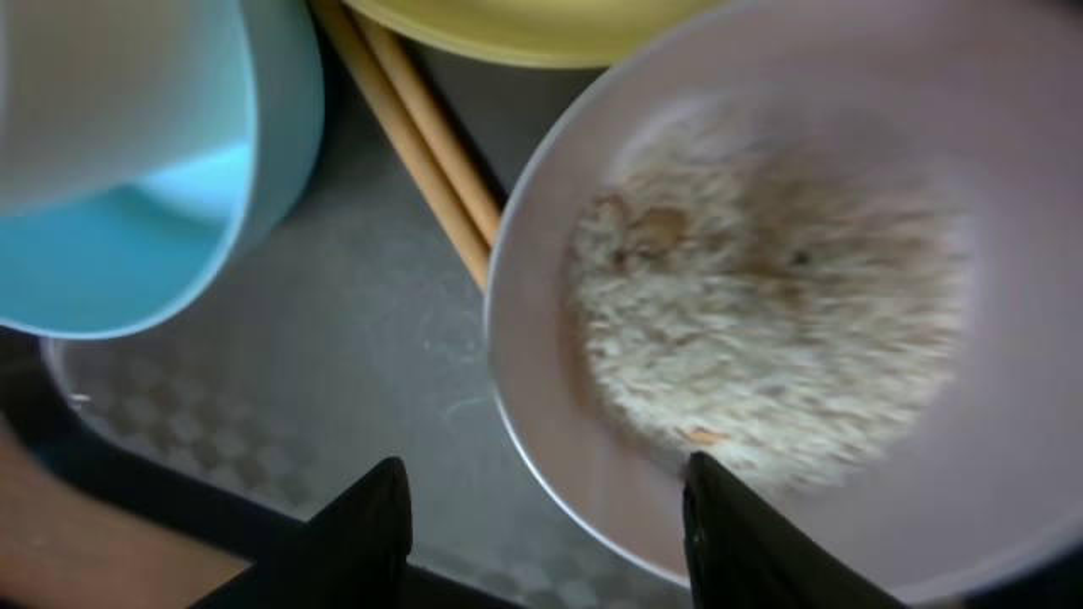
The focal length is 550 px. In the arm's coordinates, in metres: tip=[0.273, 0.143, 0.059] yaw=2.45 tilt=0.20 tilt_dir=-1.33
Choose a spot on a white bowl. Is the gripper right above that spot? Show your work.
White bowl: at (540, 406)
Where the gripper would land: (574, 356)
Error right in the image ≈ -0.007 m
Error up in the image ≈ -0.011 m
Image right, in the arm's axes = (cos(yaw), sin(yaw)) = (cos(2.45), sin(2.45)) = (-0.770, 0.638)
Image up, in the arm's axes = (-sin(yaw), cos(yaw)) = (-0.638, -0.770)
Move = error right × image right + error up × image up = -0.007 × (-0.770, 0.638) + (-0.011) × (-0.638, -0.770) = (0.012, 0.004) m
Goal = tip + move = (0.273, 0.143) + (0.012, 0.004) = (0.285, 0.147) m
Length of the move = √(0.012² + 0.004²) = 0.013 m
Lined up (within 0.02 m)? 0.013 < 0.02, so yes
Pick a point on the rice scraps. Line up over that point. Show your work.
Rice scraps: at (770, 313)
Where the gripper would land: (574, 356)
Error right in the image ≈ 0.052 m
Error up in the image ≈ 0.016 m
Image right, in the arm's axes = (cos(yaw), sin(yaw)) = (cos(2.45), sin(2.45)) = (-0.770, 0.638)
Image up, in the arm's axes = (-sin(yaw), cos(yaw)) = (-0.638, -0.770)
Move = error right × image right + error up × image up = 0.052 × (-0.770, 0.638) + 0.016 × (-0.638, -0.770) = (-0.050, 0.021) m
Goal = tip + move = (0.273, 0.143) + (-0.050, 0.021) = (0.223, 0.164) m
Length of the move = √((-0.050)² + 0.021²) = 0.054 m
Lined up before moving (within 0.02 m)? 0.054 ≥ 0.02, so no
